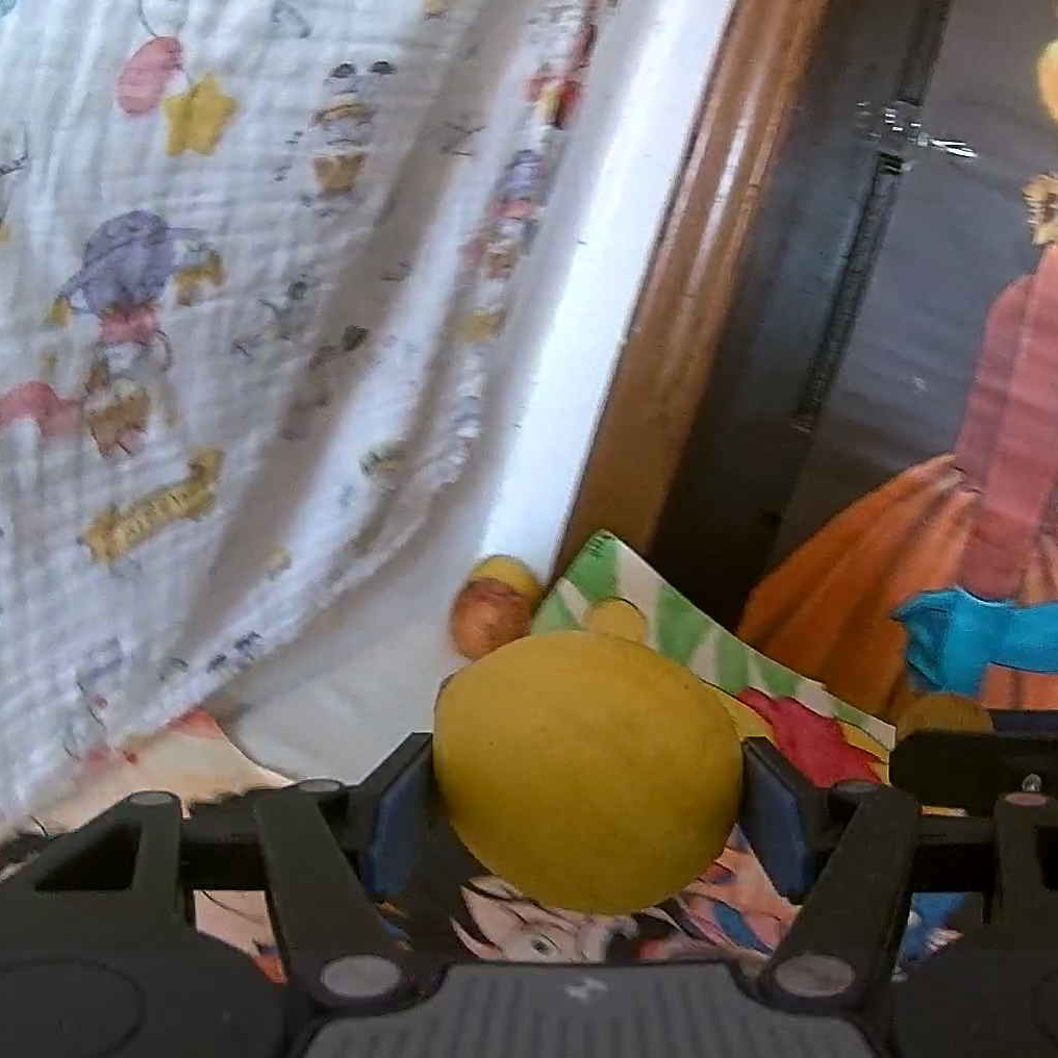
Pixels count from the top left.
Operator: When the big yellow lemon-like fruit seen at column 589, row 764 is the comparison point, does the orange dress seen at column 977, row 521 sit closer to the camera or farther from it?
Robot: farther
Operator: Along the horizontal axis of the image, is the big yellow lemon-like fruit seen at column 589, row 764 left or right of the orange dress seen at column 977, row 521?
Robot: left
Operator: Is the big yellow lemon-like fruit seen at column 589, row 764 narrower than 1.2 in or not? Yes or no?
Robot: no
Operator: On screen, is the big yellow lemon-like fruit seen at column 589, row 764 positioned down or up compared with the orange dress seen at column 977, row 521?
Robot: down
